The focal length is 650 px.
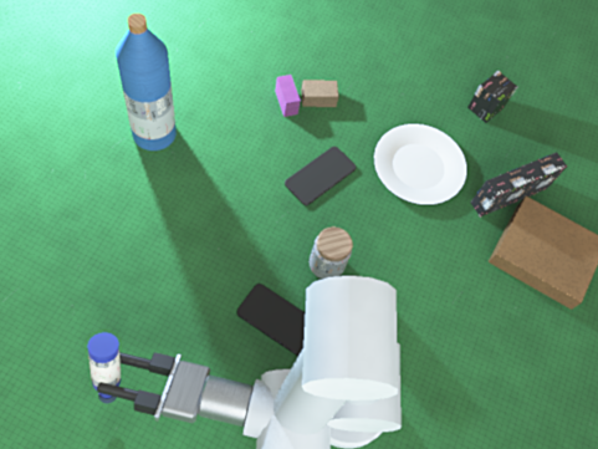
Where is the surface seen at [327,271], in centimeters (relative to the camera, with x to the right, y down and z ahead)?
(5.1, 8.4, 115.9)

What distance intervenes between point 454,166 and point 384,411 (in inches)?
23.58

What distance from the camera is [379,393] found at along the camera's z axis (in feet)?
2.47

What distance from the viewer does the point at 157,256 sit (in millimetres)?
1182

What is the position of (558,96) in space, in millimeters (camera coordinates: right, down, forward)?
(569, -281, 1454)

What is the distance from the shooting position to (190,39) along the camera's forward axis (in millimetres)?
1415

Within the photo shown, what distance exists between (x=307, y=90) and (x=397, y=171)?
0.25 m

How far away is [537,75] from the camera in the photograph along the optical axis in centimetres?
147.5

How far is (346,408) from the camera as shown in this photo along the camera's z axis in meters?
0.91

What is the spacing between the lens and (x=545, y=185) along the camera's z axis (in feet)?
4.31

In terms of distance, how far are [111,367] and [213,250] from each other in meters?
0.32

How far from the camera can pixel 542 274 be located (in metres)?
1.21

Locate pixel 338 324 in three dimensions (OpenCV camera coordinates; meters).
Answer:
(0.044, 0.111, 0.728)

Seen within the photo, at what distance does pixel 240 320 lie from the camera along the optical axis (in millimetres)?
1147

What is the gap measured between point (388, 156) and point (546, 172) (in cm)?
29.9

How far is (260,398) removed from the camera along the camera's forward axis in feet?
3.12

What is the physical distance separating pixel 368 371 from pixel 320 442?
27.6 centimetres
